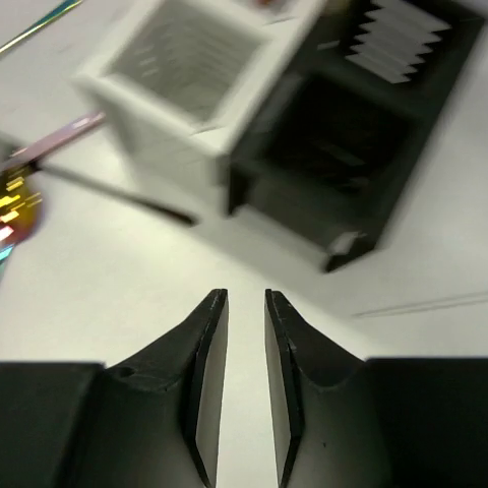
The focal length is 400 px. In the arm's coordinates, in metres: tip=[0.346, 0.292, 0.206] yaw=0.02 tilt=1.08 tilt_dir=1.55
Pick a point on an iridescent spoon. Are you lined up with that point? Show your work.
Iridescent spoon: pixel (16, 202)
Spot straight below the gripper: (232, 318)
Error right in the picture ≈ -0.187 m
Error up in the picture ≈ 0.098 m
Picture right, in the arm's axes = (cos(yaw), sin(yaw)) = (cos(0.02), sin(0.02)) = (1.000, 0.020)
Picture up, in the arm's axes = (-sin(yaw), cos(yaw)) = (-0.020, 1.000)
Move = error right · picture right + error up · picture up = -0.187 · (1.000, 0.020) + 0.098 · (-0.020, 1.000) = (-0.189, 0.094) m
New position = tip + move = (0.346, 0.292) + (-0.189, 0.094) = (0.157, 0.386) m
Distance to move = √((-0.189)² + 0.094²) = 0.211 m
Lined up (within 0.02 m)? 0.211 ≥ 0.02, so no
